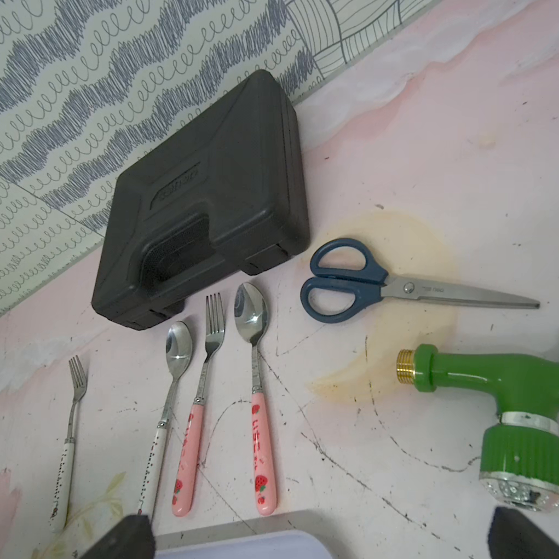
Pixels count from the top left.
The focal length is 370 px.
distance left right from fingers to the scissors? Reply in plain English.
Relative to the jaws, the side-to-side position of the scissors is 3.9 centimetres to the right.
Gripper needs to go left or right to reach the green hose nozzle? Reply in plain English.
With the gripper as reference, the green hose nozzle sits to the right.
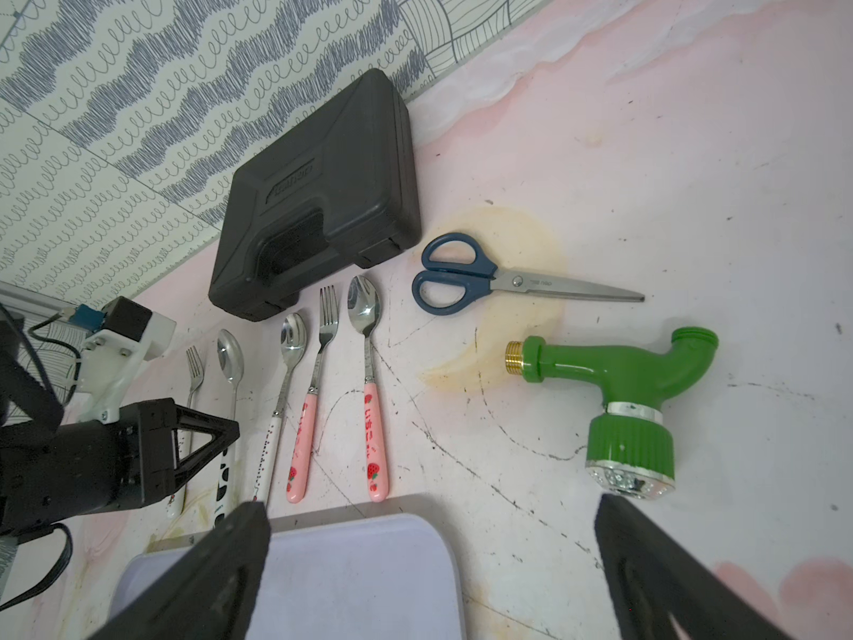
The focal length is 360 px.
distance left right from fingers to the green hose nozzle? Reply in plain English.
Relative to the jaws, the side-to-side position of the green hose nozzle is 9.2 centimetres to the right.
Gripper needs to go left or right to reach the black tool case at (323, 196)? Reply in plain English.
With the gripper as reference, the black tool case sits to the left.
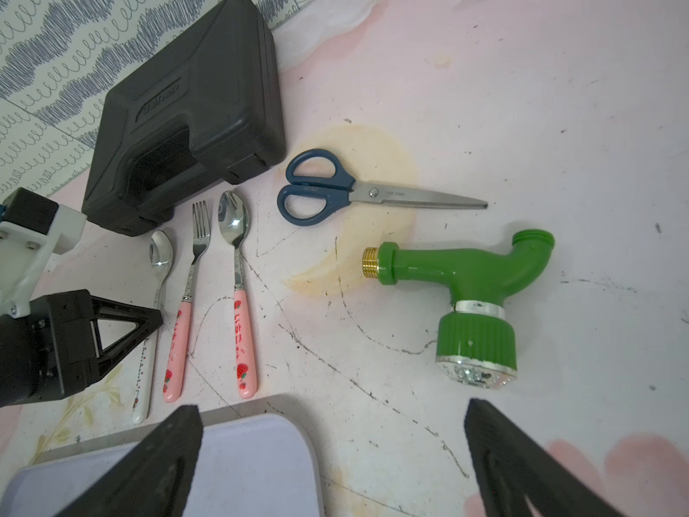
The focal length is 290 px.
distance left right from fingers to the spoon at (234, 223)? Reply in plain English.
Relative to the jaws, the side-to-side position of the spoon at (234, 223) is 9.3 centimetres to the left.
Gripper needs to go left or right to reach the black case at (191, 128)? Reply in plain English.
With the gripper as reference, the black case sits to the left.
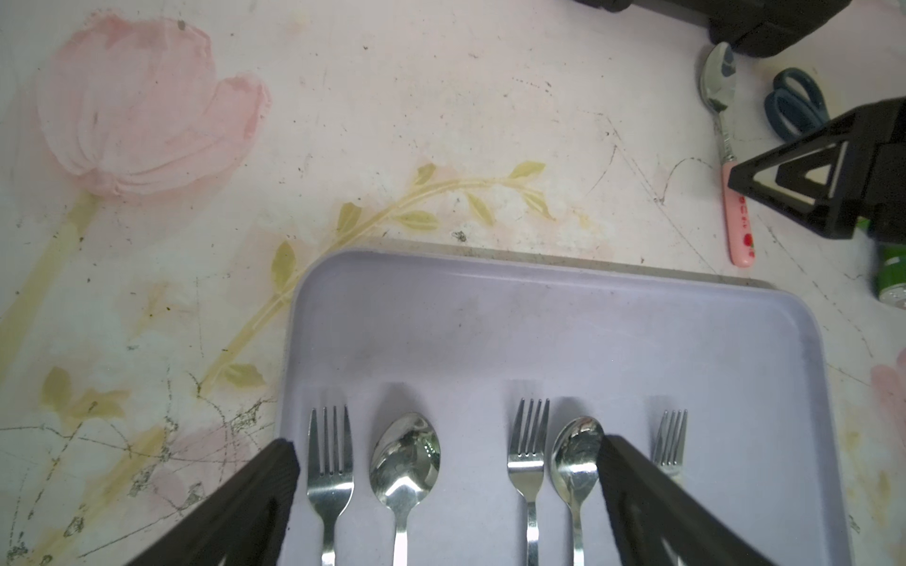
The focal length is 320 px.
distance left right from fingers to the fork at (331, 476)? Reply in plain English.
Relative to the jaws, the side-to-side position of the fork at (331, 476) is 6.3 centimetres to the left.
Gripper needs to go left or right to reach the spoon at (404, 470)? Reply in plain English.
With the gripper as reference, the spoon at (404, 470) sits to the left.
